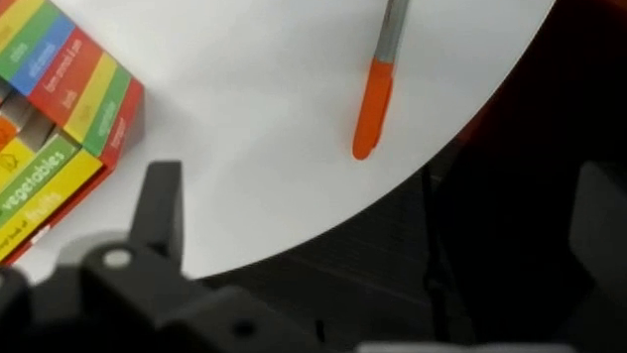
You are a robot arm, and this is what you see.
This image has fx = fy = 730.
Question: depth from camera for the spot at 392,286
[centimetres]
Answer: 150.8 centimetres.

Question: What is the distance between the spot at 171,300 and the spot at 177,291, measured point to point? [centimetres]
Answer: 0.3 centimetres.

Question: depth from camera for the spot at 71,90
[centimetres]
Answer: 33.7 centimetres.

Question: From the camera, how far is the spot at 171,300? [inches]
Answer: 4.1 inches.

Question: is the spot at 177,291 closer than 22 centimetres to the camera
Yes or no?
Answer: Yes.

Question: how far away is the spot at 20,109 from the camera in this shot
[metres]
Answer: 0.319 metres.

